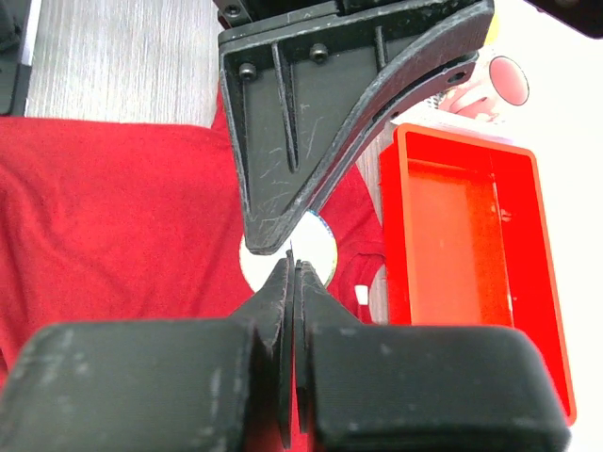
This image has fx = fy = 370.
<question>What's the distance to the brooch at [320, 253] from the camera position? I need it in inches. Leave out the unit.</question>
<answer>5.9</answer>
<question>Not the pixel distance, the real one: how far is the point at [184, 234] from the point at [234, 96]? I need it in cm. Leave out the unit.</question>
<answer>32.9</answer>
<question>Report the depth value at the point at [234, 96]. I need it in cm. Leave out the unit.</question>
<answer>14.8</answer>
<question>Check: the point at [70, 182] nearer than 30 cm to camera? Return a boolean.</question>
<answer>False</answer>
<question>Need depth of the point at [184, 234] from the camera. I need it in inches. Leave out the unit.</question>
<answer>17.7</answer>
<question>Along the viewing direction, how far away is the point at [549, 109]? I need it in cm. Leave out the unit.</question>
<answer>64.3</answer>
